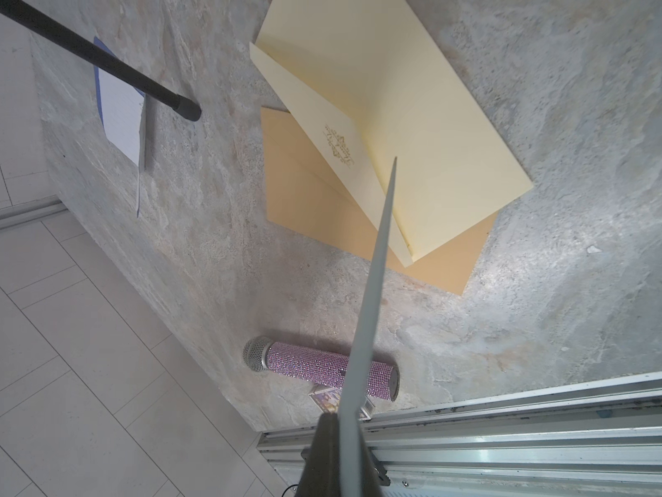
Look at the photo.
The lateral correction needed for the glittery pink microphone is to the left.
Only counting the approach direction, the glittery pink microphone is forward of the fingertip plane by 0.210 meters.
